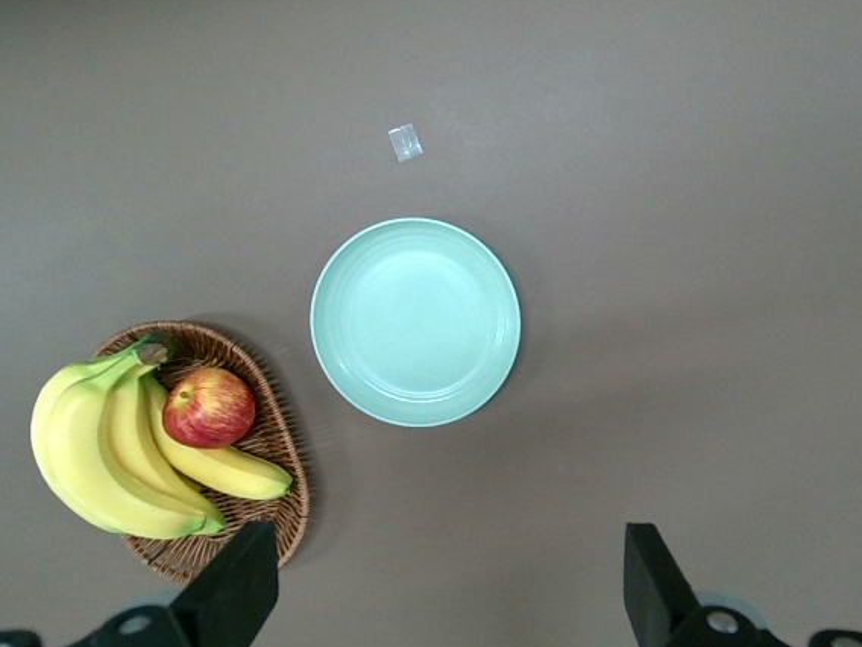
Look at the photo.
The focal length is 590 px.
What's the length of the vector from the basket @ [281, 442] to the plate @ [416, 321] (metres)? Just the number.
0.185
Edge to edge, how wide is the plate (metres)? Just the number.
0.199
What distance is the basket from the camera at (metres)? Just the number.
0.589
